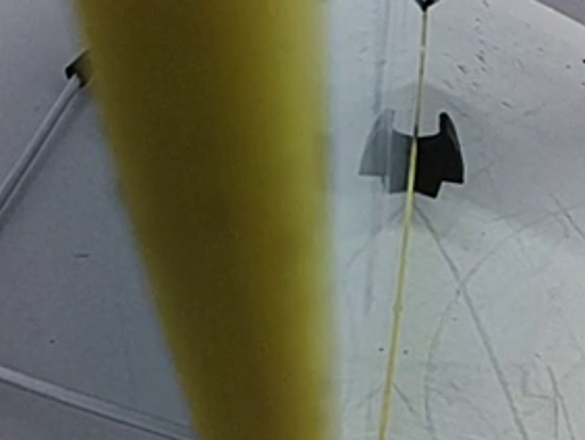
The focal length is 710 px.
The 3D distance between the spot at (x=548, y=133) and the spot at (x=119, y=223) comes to 23.8 cm.
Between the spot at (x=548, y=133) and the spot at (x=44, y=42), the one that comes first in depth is the spot at (x=44, y=42).
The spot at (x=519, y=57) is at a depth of 40.7 cm.
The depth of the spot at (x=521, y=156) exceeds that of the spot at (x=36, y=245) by 11.7 cm.
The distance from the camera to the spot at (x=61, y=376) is 19.8 cm.
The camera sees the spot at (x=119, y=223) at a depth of 23.9 cm.
